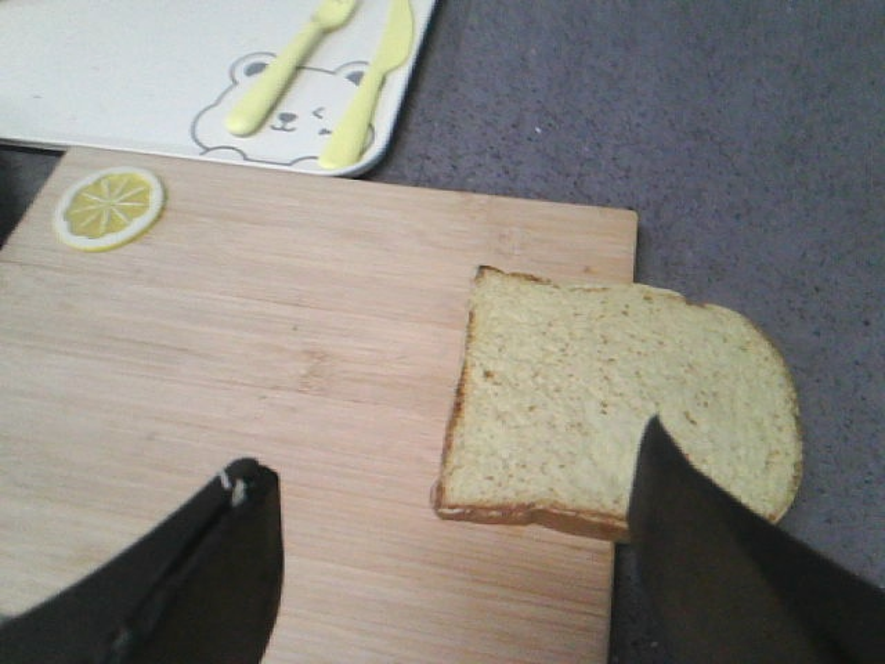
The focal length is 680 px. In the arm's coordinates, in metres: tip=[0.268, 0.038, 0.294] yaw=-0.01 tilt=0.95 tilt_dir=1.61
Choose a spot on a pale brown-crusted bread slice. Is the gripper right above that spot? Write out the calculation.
Pale brown-crusted bread slice: at (616, 407)
Going straight down, the gripper lands at: (486, 653)
Gap right in the picture ≈ 0.060 m
Gap up in the picture ≈ 0.089 m
Picture right, in the arm's axes = (cos(yaw), sin(yaw)) = (cos(-0.01), sin(-0.01)) = (1.000, -0.010)
Picture up, in the arm's axes = (-sin(yaw), cos(yaw)) = (0.010, 1.000)
Move = gap right · picture right + gap up · picture up = 0.060 · (1.000, -0.010) + 0.089 · (0.010, 1.000) = (0.061, 0.088) m
Target = tip + move = (0.268, 0.038) + (0.061, 0.088) = (0.329, 0.126) m
Distance to move = √(0.061² + 0.088²) = 0.107 m
Lined up (within 0.02 m)? 0.107 ≥ 0.02, so no
